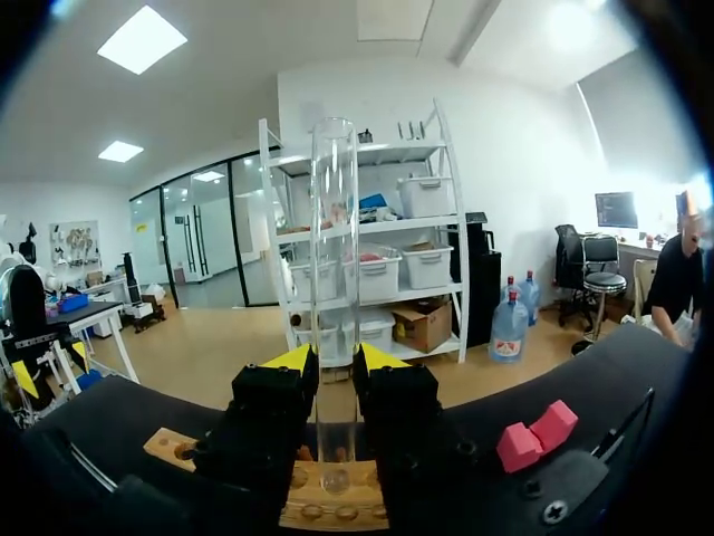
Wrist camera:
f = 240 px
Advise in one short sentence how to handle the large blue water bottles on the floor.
Lift them with a firm two-handed grip and keep them upright, as they may be heavy.
I want to know how far the test tube at 334,222 is from the camera.
0.10 m
depth from camera for point 254,283
3.46 m
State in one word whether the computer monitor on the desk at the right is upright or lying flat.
Upright
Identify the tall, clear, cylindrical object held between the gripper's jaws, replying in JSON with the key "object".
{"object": "test tube"}
How far is the test tube at 334,222 away from point 491,221?
2.05 m
Give me the depth of point 446,305.
1.42 m
